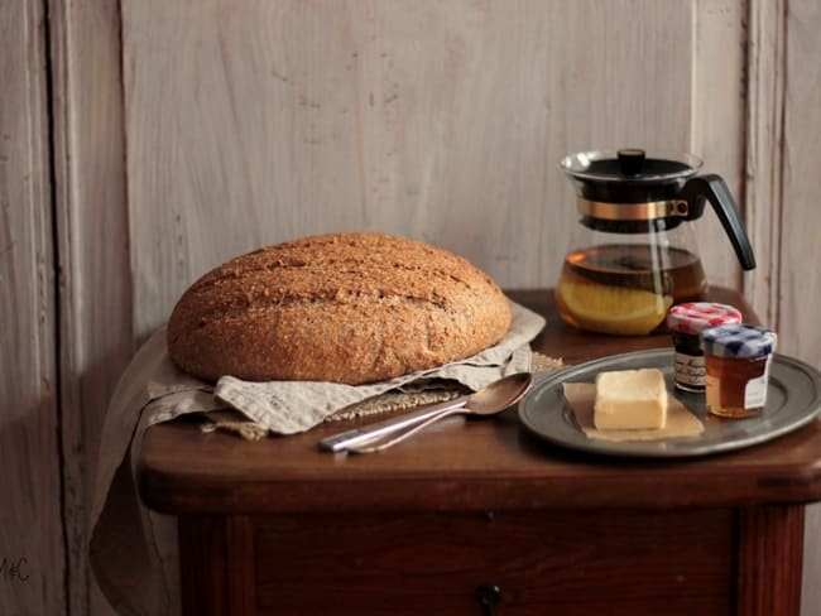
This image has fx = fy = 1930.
Find the true width of the glass coffee carafe seen at (639, 237). Answer in m.
0.120 metres
What would the crusty bread loaf seen at (335, 312) measure tip to tip in m?
0.190 metres
how long the glass jar of jam seen at (737, 369) in real life
Answer in m.
0.049 metres
depth of the glass jar of jam seen at (737, 369)
Answer in m.
1.012 metres
